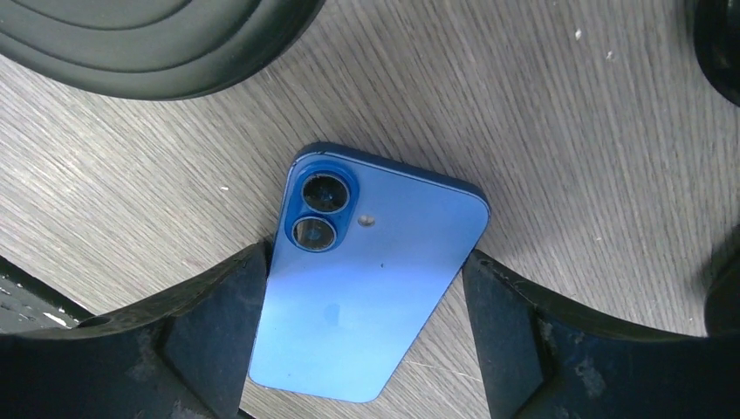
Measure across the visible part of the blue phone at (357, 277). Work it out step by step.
Actual size ≈ 6.9 cm
Edges: (272, 259), (442, 295)
Apparent size = √((442 − 272)² + (295 − 259)²) = 174 px
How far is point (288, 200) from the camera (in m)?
0.13
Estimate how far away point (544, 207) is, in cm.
13.6
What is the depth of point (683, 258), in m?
0.15
